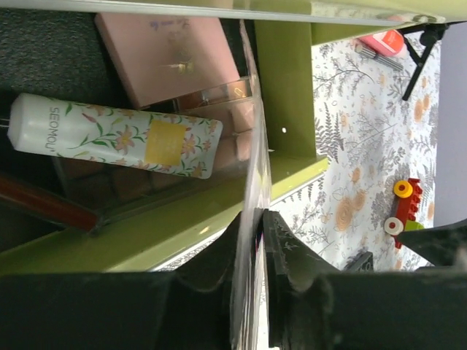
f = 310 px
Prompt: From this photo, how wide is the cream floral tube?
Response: About 0.026 m

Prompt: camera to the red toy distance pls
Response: About 0.500 m

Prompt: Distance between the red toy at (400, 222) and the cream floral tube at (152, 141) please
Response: About 0.447 m

